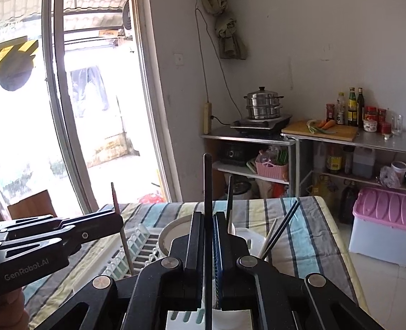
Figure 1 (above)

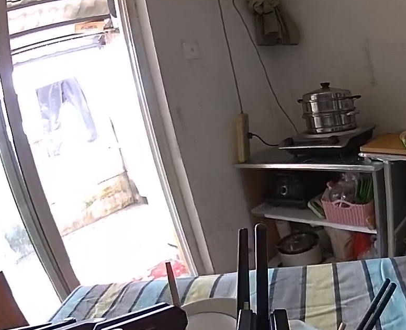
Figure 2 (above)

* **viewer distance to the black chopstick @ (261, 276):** 0.13 metres
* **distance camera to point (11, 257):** 1.13 metres
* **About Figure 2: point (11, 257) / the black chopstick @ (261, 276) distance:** 1.33 metres
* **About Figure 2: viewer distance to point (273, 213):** 1.54 metres
